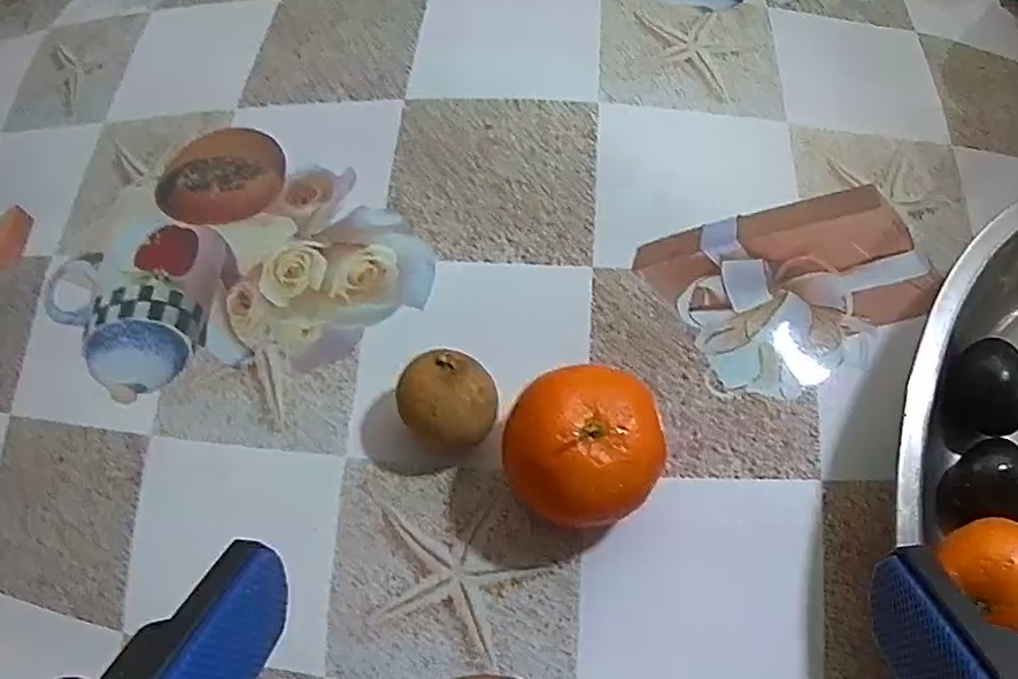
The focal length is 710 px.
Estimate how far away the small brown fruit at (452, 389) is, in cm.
18.1
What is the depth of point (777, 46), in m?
0.24
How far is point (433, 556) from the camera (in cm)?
17.8
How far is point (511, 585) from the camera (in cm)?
17.6
